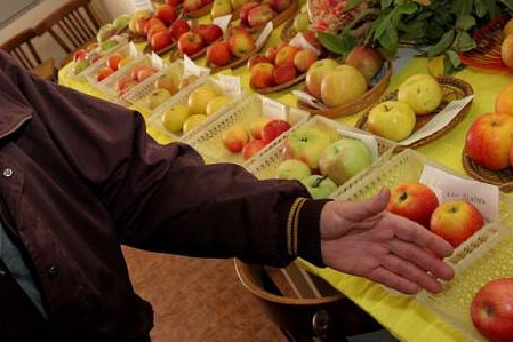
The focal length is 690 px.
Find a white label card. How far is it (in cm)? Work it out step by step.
Location: (464, 191)
Endpoints: (421, 173), (499, 207)
Apparent size = √((499 − 421)² + (207 − 173)²) = 85 px
True size ≈ 9.8 cm
Depth = focal length × true size ÷ apparent size = 690 × 9.8 ÷ 85 = 79.6 cm
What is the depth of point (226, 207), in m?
0.781
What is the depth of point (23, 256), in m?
0.736
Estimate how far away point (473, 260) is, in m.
0.723
